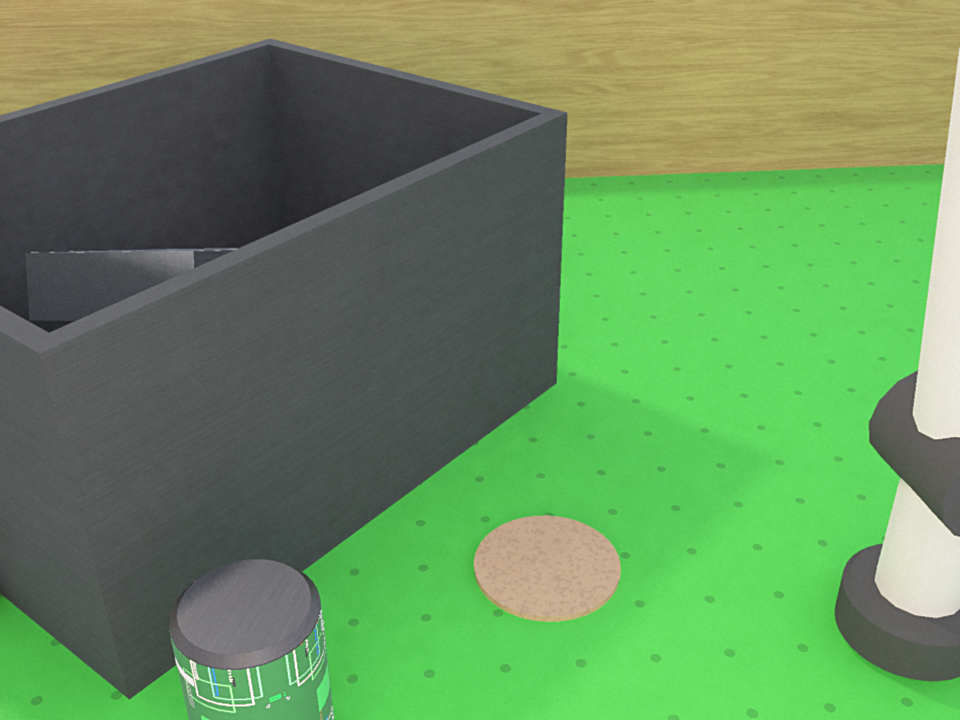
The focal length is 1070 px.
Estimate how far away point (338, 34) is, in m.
1.098
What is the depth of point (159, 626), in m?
0.580
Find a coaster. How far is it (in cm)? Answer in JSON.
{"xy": [547, 568], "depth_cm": 66.0}
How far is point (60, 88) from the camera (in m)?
1.103
